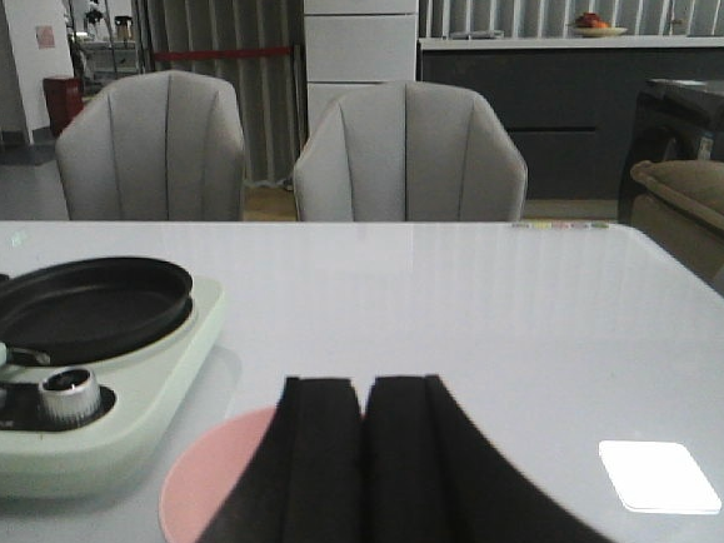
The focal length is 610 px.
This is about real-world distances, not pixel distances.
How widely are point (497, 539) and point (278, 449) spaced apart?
3.4 cm

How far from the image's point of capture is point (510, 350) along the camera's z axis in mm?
569

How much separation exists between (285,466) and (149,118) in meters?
1.65

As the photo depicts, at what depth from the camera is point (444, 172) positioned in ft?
4.30

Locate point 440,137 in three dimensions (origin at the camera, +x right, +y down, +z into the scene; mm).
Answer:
(167, -285, 1304)

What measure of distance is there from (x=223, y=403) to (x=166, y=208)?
4.089 feet

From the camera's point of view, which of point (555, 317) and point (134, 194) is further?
point (134, 194)

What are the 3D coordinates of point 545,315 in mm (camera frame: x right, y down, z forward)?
(187, 45, 634)

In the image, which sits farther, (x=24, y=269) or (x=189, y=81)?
(x=189, y=81)

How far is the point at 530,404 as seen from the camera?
0.49 meters

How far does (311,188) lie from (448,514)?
1185 mm

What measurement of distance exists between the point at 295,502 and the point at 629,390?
1.607 ft

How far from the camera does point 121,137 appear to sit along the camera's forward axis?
5.168 feet

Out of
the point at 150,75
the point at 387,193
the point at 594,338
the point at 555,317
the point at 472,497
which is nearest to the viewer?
the point at 472,497

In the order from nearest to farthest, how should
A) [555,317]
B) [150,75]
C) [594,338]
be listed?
[594,338] → [555,317] → [150,75]

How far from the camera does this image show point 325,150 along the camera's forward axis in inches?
49.74

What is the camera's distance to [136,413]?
379mm

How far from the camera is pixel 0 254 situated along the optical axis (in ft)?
2.63

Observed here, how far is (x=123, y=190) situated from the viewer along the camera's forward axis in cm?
160.5

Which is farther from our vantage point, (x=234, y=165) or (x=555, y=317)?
(x=234, y=165)

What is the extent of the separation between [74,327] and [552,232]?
2.121ft

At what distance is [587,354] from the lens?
1.849 feet

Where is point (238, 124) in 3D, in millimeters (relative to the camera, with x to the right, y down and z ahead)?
(-306, -363, 1509)
